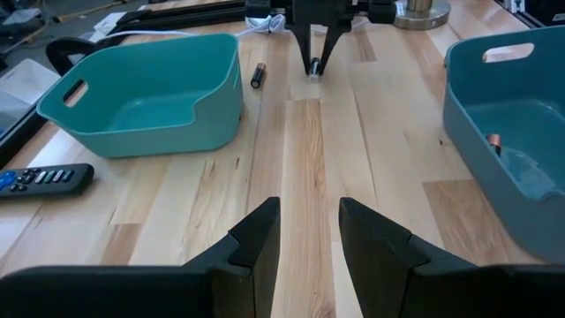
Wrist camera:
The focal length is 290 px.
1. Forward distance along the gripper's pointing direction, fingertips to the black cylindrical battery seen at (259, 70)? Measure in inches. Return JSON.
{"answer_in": 13.3}
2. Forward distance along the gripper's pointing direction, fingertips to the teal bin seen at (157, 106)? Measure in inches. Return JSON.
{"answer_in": 12.1}
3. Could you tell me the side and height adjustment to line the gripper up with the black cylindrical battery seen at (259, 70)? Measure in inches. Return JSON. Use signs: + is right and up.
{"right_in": -1.9, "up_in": 1.5}
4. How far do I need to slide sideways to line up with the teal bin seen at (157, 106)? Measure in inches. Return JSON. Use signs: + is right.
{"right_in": -7.5}
